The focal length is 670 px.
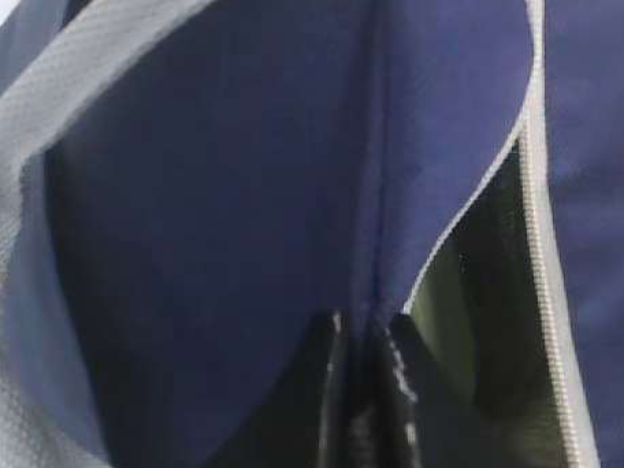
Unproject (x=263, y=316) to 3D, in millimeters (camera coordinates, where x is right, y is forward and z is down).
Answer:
(-8, 118, 14)

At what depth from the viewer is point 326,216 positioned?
0.112 metres

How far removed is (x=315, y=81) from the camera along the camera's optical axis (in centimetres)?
11.0

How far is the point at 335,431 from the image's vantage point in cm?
8.5

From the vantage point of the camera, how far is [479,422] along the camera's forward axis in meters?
0.083

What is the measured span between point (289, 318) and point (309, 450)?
1.61 inches

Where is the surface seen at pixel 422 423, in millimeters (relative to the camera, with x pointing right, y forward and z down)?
(13, 83, 23)

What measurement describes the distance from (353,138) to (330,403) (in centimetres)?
4.3

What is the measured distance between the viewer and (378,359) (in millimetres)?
102

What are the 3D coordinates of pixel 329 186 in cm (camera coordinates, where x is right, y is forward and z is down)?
(0.3, 11.1, -0.8)

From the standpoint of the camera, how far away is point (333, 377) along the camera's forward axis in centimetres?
9.3

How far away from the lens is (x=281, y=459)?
0.076 meters

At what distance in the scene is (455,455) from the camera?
0.076 metres

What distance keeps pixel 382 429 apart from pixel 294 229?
3.6 centimetres

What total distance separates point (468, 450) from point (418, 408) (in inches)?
0.41

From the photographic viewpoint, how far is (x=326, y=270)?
112 millimetres
